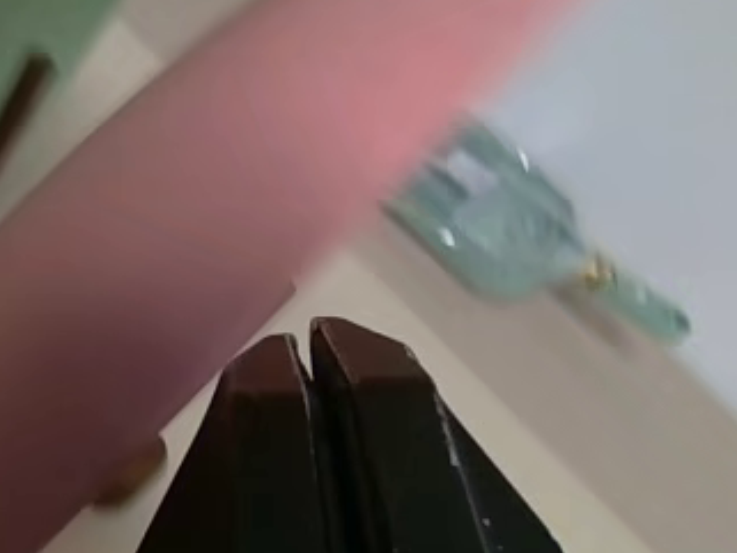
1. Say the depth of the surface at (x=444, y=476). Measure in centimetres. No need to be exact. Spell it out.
seven centimetres
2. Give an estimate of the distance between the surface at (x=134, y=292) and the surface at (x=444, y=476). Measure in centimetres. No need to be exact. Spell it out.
three centimetres
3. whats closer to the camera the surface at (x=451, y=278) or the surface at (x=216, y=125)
the surface at (x=216, y=125)
